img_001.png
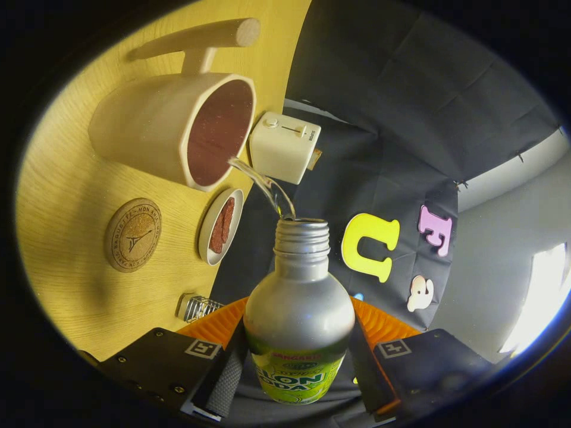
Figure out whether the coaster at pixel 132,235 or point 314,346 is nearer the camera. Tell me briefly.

Looks like point 314,346.

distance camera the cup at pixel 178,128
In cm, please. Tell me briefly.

5.6 cm from the camera.

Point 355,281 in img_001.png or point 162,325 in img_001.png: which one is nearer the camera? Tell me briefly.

Point 162,325 in img_001.png, I think.

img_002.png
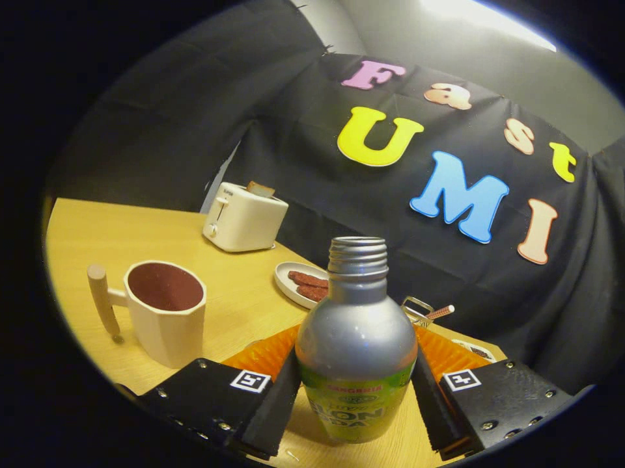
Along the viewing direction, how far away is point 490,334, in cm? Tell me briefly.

About 49.4 cm.

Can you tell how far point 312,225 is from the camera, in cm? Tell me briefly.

Its depth is about 76.8 cm.

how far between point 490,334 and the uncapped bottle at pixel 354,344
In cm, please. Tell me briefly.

Around 83.7 cm.

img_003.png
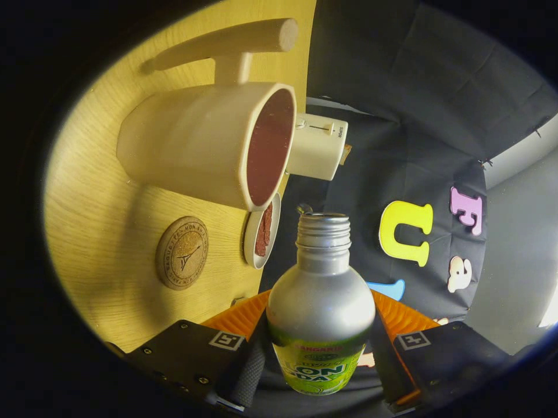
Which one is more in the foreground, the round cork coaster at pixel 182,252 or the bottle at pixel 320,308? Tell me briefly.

The bottle sits closer.

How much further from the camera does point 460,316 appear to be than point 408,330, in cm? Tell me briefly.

Roughly 48.3 cm farther from the camera.

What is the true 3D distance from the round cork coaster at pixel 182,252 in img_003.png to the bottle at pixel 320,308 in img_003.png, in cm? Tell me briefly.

About 14.8 cm apart.

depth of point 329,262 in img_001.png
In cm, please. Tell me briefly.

Roughly 72.7 cm from the viewpoint.

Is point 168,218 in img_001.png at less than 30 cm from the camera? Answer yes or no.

Yes.

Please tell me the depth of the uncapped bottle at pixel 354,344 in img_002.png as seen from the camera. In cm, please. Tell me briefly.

Its depth is about 7.8 cm.

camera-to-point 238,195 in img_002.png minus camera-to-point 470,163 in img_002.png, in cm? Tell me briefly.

That's about -12.7 cm.

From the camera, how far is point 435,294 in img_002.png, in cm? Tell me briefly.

About 59.8 cm.

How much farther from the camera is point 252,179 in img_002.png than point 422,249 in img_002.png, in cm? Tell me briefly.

Close to 26.1 cm.

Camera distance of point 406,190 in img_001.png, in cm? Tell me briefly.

About 87.2 cm.

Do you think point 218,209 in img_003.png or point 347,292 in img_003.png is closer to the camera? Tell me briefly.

I'd say point 347,292 in img_003.png.

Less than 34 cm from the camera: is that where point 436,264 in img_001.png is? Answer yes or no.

No.

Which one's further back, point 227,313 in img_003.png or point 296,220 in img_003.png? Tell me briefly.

Point 296,220 in img_003.png is more distant.

